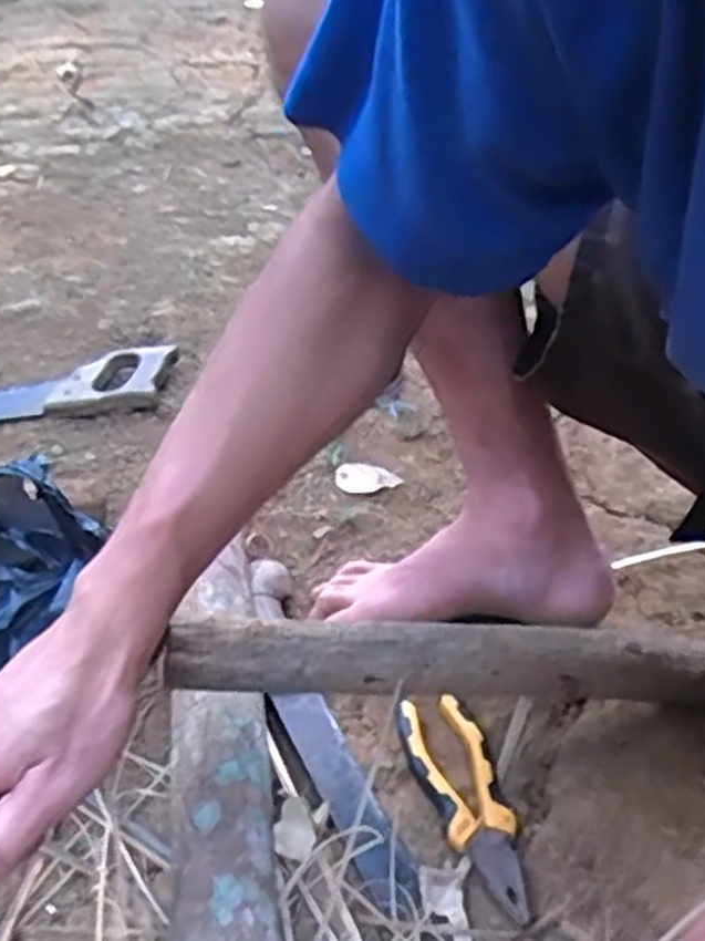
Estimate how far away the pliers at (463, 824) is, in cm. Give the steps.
Opposite edges: (438, 698), (528, 924)
Real size across the view ≈ 15.0 cm
Size in the image = √((528 - 438)² + (924 - 698)²) = 243 px
Focal length ≈ 890 px
Depth = focal length × real size / size in the image = 890 × 15.0 / 243 = 54.9 cm
